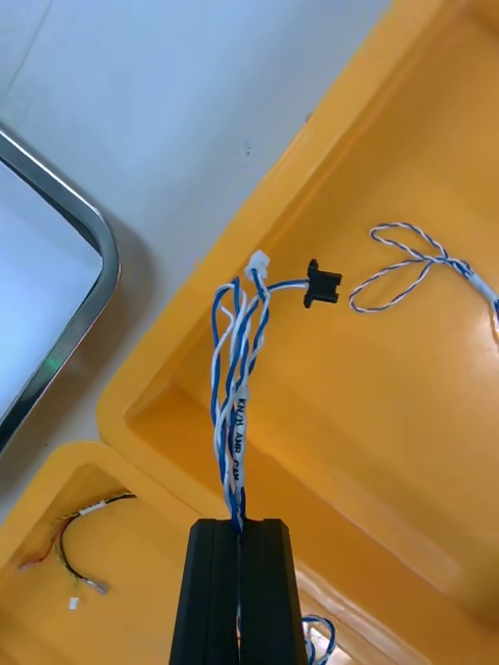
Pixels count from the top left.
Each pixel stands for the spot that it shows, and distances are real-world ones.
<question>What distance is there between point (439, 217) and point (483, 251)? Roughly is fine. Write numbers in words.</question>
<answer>three centimetres</answer>
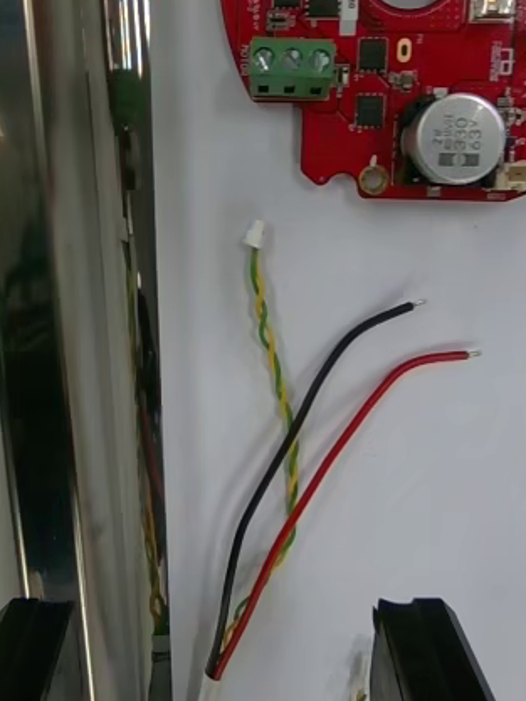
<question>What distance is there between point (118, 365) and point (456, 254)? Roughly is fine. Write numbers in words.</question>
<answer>eight centimetres</answer>
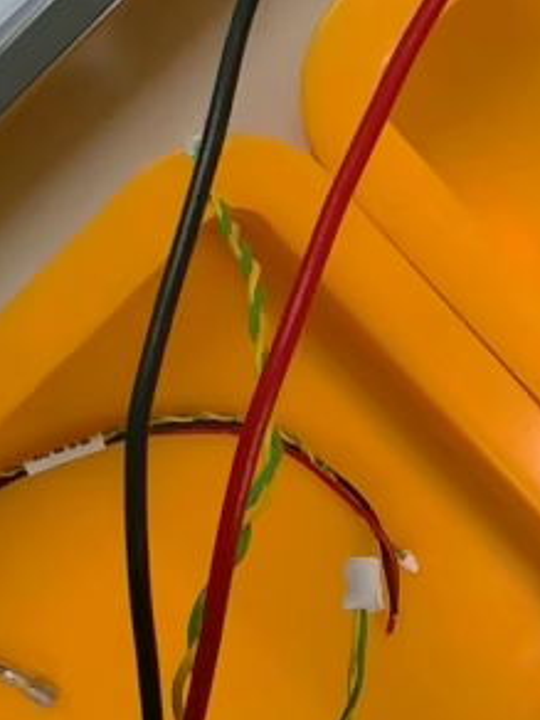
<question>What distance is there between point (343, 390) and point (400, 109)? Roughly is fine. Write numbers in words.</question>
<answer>eight centimetres</answer>
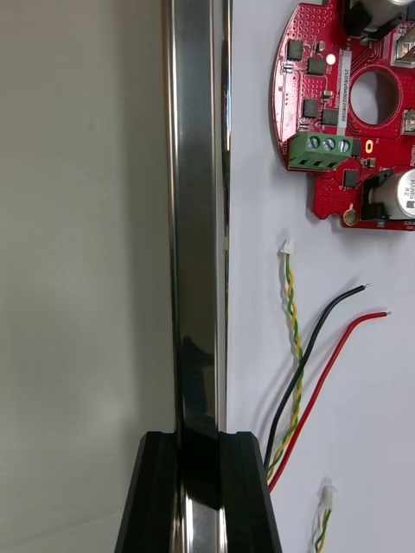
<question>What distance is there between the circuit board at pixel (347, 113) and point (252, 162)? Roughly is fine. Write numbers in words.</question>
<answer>four centimetres</answer>
